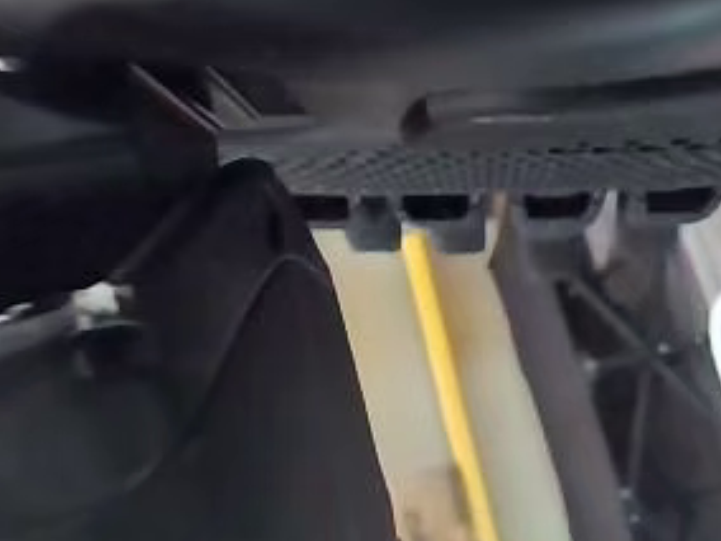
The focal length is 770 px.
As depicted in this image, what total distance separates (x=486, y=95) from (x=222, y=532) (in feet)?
0.13

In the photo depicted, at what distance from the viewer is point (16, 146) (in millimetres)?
63

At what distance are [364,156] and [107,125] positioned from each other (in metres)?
0.03

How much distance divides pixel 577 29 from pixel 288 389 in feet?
0.12

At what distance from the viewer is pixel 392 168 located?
85 millimetres

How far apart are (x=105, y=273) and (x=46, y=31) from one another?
0.02 m

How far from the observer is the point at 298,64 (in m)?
0.06

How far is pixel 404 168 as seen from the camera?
0.277 feet

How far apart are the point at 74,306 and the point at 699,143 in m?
0.06

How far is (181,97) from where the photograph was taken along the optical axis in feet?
0.21

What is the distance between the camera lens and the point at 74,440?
52 mm

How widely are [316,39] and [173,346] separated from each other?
2.4cm

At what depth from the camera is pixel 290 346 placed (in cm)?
6.9

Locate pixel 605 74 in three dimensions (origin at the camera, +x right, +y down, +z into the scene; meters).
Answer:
(0.018, -0.014, 0.056)

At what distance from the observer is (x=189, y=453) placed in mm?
56

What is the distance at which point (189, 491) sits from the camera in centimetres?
5.6

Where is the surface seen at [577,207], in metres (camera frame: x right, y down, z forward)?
(0.031, -0.009, 0.109)

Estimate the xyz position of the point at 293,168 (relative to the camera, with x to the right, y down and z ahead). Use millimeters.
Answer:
(-7, -11, 87)
